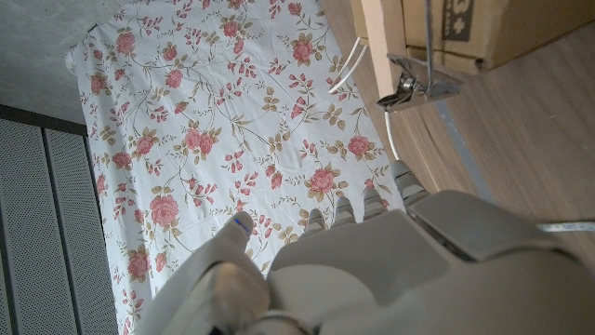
**How far is point [92, 36] from me, looking through this camera? Reply in plain English.**
Depth: 74.3 centimeters.

**What's the depth of point [311, 154] in this frame? Reply in plain English.**
The depth is 52.1 centimeters.

**What's the camera depth reading for point [194, 164]? Reply in plain English.**
I'd say 58.0 centimeters.

**What is the distance between the camera and point [497, 190]? Reply in plain English.**
About 20.2 centimeters.

**At what distance from the camera does point [248, 144] appear? Reply in plain English.**
Maybe 55.8 centimeters.

**What's the depth of point [379, 181] in this frame? Reply in plain English.**
Roughly 48.2 centimeters.

